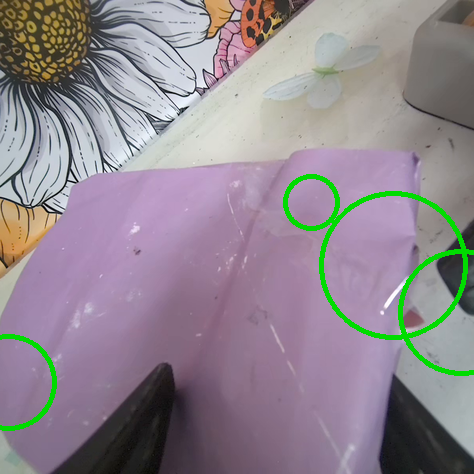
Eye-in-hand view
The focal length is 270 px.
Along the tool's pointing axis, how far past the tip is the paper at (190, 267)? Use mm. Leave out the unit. 36
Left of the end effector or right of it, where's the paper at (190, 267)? left
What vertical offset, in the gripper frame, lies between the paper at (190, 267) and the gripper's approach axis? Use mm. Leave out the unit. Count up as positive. 21
